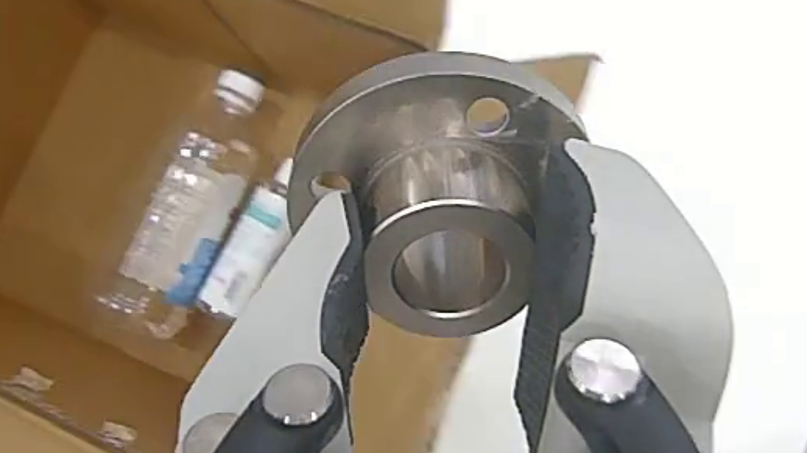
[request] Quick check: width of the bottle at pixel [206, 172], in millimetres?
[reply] ~52 millimetres
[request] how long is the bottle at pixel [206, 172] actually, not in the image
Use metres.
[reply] ~0.191 metres
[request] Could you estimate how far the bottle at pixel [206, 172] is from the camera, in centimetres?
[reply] ~48.0 centimetres
